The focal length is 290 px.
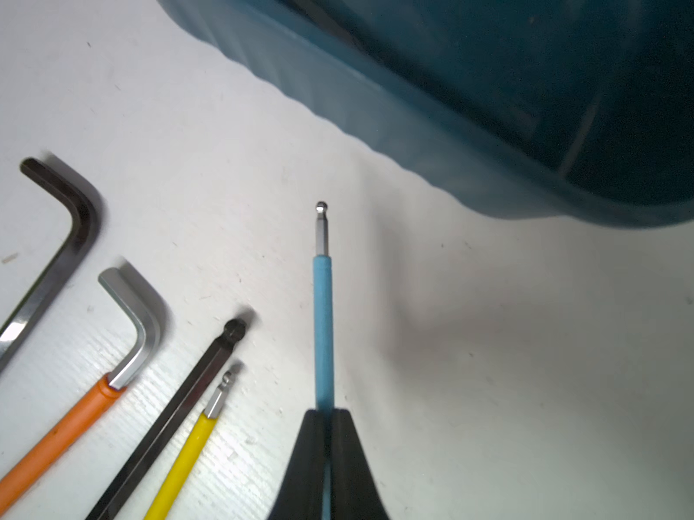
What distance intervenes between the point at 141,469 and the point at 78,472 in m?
0.032

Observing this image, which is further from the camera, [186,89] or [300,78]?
[186,89]

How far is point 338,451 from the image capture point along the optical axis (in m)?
0.074

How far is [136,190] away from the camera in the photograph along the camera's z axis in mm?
130

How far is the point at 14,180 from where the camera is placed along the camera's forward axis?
12.3 cm

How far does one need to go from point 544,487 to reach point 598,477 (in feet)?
0.092

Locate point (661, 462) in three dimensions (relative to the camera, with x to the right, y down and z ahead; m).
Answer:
(0.157, 0.095, 0.161)

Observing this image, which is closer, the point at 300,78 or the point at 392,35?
the point at 300,78

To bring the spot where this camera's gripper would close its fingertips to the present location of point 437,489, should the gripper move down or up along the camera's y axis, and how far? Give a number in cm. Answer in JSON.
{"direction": "down", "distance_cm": 5.4}

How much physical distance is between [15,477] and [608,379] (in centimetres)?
27.9

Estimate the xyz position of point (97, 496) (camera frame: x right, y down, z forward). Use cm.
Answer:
(-11.6, 10.2, 12.6)

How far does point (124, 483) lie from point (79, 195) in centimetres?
12.2

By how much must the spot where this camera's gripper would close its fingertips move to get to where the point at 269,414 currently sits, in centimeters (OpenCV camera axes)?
(-3.0, 1.9, 4.1)

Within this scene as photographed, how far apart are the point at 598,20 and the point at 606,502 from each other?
225 mm

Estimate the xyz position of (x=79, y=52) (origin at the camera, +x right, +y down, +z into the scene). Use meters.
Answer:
(-0.127, -0.092, 0.127)

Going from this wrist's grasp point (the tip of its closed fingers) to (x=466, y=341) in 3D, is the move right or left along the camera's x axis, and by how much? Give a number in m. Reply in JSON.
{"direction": "right", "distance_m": 0.065}

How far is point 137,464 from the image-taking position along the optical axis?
0.402ft

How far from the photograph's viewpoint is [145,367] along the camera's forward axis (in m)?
0.130

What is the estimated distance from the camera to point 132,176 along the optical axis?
0.130 meters

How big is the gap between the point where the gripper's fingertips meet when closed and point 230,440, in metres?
0.069

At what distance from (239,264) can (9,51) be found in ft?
0.467

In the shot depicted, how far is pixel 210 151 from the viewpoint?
0.440 feet

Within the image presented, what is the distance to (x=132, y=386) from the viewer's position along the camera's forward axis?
129 mm

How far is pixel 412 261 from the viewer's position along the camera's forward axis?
0.145 metres
